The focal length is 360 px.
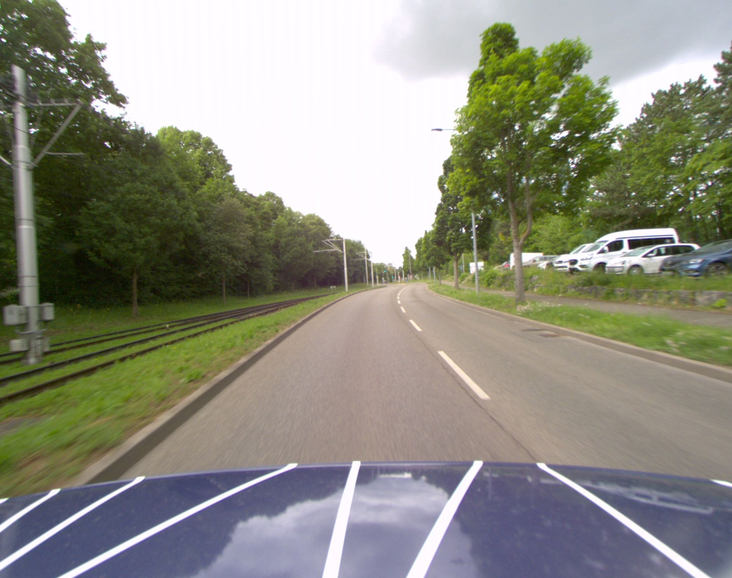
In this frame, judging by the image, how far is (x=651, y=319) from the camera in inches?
402

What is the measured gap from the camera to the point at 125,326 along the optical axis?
743 inches

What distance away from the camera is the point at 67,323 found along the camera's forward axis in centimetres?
1743

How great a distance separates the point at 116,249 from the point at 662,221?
1818 inches

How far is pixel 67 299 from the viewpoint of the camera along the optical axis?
73.0 feet

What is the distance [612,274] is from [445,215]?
44.2 feet

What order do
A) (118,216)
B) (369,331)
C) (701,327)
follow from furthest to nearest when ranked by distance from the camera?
(118,216) → (369,331) → (701,327)

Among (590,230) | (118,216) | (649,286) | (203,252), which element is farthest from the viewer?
(590,230)

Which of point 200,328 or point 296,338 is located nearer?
point 296,338

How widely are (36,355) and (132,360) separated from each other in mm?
2546

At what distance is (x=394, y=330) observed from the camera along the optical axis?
39.0 ft

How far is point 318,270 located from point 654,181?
150 feet

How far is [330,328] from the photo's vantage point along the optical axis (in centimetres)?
1245

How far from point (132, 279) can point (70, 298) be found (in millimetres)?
4623

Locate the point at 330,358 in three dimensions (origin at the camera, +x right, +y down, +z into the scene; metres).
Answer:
(-0.78, 1.47, 7.70)

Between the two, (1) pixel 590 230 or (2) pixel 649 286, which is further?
(1) pixel 590 230

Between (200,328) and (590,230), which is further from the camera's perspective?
(590,230)

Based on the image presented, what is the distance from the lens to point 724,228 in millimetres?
30015

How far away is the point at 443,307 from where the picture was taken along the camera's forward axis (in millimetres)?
19764

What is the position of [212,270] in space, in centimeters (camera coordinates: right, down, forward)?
(-1541, -182, 3552)

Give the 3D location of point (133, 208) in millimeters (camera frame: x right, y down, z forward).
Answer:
(-12278, -4225, 18558)

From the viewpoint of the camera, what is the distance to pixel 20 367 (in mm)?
9374

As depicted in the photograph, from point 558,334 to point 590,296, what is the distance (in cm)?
835
